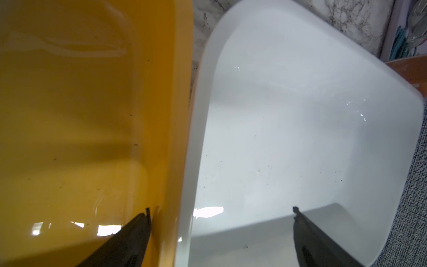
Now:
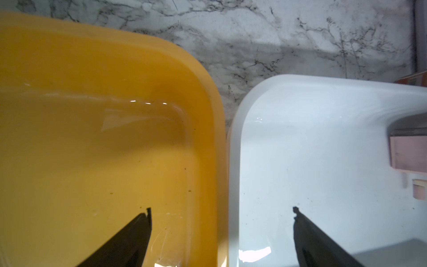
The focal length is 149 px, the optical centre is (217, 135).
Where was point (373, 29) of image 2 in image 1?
[362, 4]
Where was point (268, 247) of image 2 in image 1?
[221, 207]
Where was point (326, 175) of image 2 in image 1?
[288, 145]
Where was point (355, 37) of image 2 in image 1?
[346, 6]
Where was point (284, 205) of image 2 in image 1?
[245, 171]
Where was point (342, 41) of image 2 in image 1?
[334, 5]
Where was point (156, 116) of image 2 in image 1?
[85, 24]
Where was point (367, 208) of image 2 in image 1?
[311, 178]
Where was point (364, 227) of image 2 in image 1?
[306, 194]
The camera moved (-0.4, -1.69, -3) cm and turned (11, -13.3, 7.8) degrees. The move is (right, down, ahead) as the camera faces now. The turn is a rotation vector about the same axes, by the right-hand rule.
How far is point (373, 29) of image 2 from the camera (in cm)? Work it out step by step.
In image 1: (362, 4)
Lens distortion: small, but non-square pixels can throw off triangulation
Estimated depth ≈ 23.1 cm
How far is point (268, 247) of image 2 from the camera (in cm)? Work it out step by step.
In image 1: (221, 207)
Lens distortion: small, but non-square pixels can throw off triangulation
Estimated depth ≈ 17.7 cm
